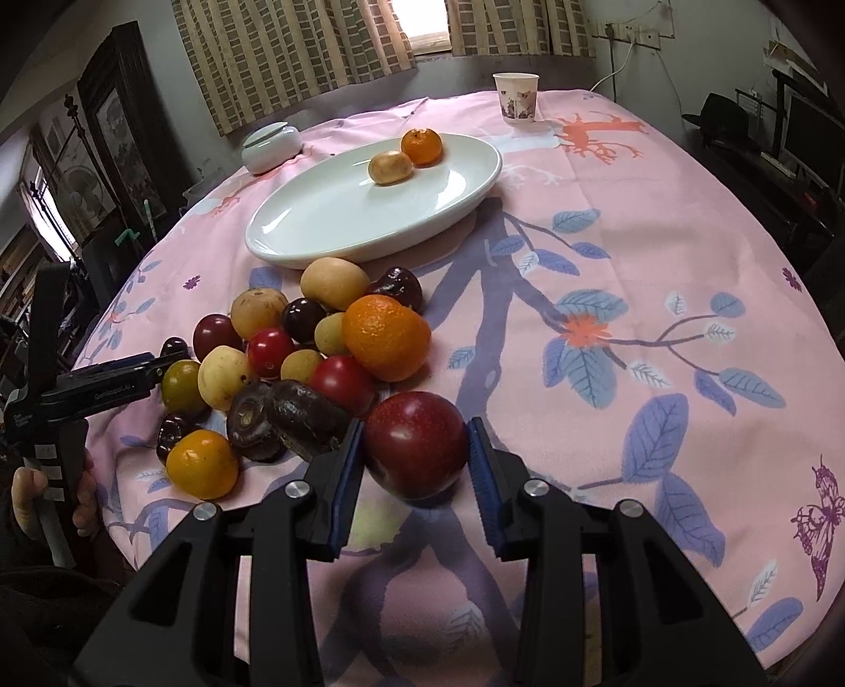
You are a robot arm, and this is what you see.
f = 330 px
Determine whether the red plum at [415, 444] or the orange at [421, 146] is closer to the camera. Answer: Should be the red plum.
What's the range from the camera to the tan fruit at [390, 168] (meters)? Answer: It's about 0.298 m away.
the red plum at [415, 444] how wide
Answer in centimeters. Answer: Approximately 3.8 cm.
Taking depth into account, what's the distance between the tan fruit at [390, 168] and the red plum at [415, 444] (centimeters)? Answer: approx 29.3 cm
